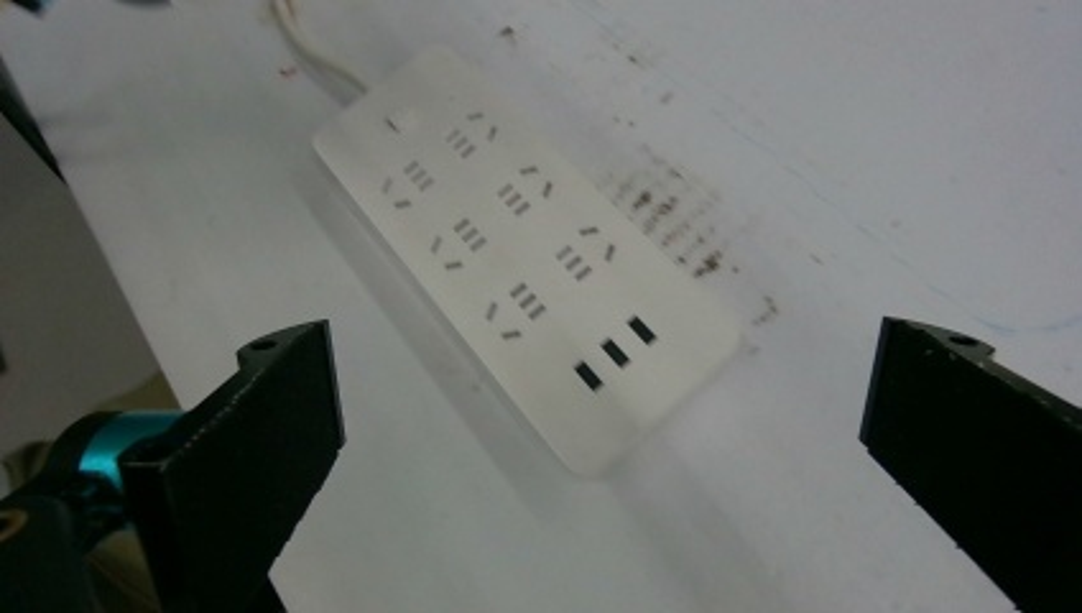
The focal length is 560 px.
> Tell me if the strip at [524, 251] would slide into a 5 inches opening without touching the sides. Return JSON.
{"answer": true}
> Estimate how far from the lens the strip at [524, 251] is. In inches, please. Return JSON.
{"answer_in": 9.4}
